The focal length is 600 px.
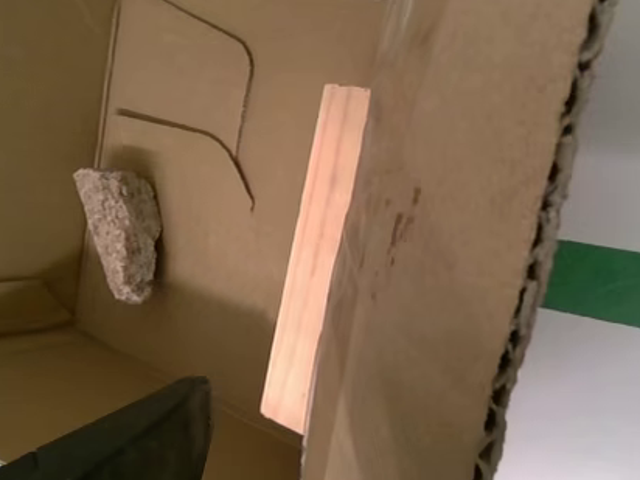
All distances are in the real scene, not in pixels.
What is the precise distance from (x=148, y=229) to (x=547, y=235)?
10.60 inches

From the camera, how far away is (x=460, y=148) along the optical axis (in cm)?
7.5

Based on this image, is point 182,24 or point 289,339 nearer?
point 289,339

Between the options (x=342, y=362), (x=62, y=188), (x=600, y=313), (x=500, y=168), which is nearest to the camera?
(x=500, y=168)

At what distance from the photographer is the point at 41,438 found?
9.43 inches

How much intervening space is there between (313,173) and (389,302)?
13.0 centimetres

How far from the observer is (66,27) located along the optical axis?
1.028 feet

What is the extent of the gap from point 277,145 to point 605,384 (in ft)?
0.554

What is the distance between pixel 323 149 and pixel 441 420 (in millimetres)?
158

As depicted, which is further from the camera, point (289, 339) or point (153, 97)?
point (153, 97)

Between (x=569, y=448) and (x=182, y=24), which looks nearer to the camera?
(x=569, y=448)

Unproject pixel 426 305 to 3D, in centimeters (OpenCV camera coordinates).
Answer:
(1.4, 0.9, 7.7)

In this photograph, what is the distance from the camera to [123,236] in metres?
0.291

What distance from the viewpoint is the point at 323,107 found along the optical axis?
0.709 ft

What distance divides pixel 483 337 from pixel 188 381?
59 millimetres

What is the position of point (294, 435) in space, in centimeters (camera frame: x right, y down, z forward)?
(-1.2, 8.9, 26.9)

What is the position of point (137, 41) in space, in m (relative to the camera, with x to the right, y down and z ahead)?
(-0.092, -0.101, 0.324)

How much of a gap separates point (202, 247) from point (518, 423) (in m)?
0.168

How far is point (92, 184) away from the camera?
0.985 ft

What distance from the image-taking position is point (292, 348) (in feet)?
0.719

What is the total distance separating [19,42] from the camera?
29.7 cm

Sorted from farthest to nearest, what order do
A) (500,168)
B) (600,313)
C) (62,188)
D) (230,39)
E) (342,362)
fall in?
(62,188)
(230,39)
(600,313)
(342,362)
(500,168)

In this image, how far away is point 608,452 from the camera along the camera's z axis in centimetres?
20.1
